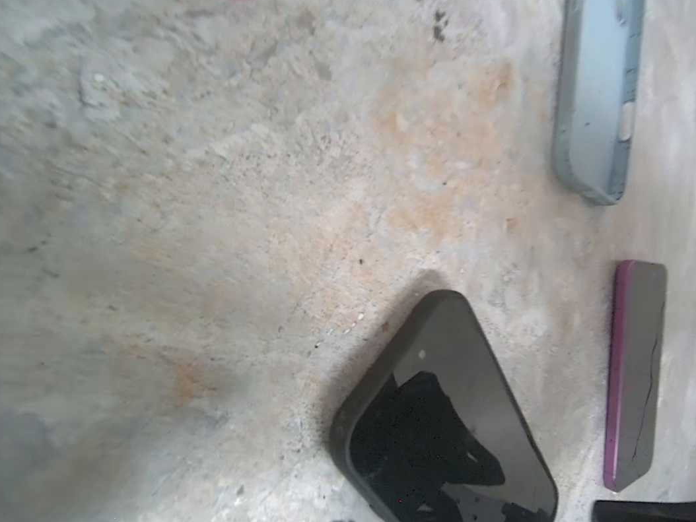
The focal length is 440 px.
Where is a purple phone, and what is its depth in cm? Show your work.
Location: (639, 276)
Edge pixels: (628, 485), (642, 262)
Apparent size = sqrt((642 - 628)^2 + (485 - 262)^2) = 223 px
Physical size: about 14.5 cm
Depth = focal length * physical size / apparent size = 440 * 14.5 / 223 = 28.6 cm
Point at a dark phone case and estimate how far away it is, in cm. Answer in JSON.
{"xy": [401, 342], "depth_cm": 15.3}
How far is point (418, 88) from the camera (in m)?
0.165
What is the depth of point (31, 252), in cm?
9.3
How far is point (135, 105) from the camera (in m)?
0.104
